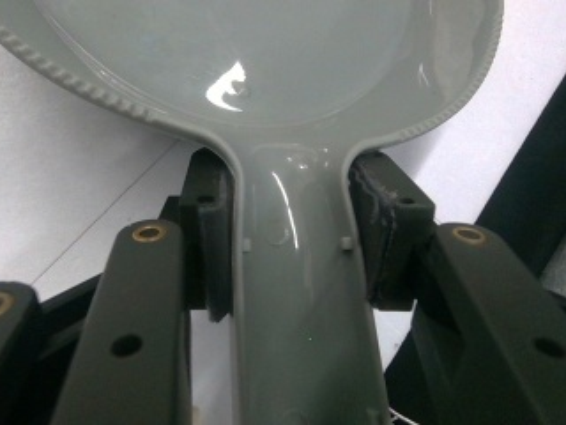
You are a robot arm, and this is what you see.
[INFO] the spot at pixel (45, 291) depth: 11.0 centimeters.
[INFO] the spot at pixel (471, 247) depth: 7.7 centimeters.
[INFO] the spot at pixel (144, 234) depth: 7.7 centimeters.
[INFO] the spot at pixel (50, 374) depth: 6.0 centimeters.
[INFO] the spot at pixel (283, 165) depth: 9.9 centimeters.
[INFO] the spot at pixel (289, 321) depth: 8.3 centimeters.
